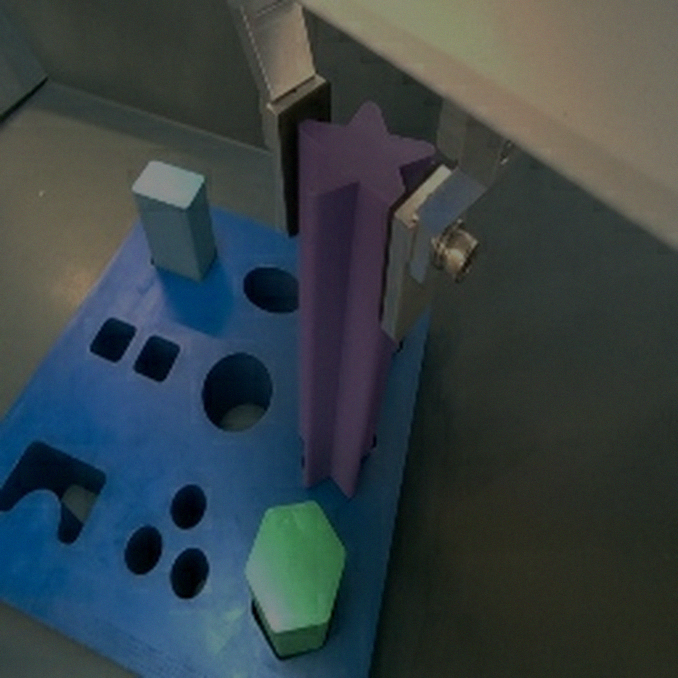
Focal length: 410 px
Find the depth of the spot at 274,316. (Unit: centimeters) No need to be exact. roughly 29 centimeters
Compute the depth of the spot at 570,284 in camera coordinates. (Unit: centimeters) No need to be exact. roughly 25 centimeters
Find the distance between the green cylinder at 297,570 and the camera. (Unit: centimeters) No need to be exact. roughly 16 centimeters
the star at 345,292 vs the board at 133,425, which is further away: the board
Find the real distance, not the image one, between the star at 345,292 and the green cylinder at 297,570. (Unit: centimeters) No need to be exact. roughly 9 centimeters
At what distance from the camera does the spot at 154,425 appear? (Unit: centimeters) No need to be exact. roughly 24 centimeters
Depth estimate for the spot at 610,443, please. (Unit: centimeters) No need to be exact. roughly 19 centimeters
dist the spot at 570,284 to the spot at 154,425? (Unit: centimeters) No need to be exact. roughly 26 centimeters
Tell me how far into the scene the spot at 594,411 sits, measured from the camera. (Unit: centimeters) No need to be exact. roughly 21 centimeters
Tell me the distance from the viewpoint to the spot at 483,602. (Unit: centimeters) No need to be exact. roughly 20 centimeters
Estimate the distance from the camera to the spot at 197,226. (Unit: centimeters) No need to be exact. roughly 27 centimeters
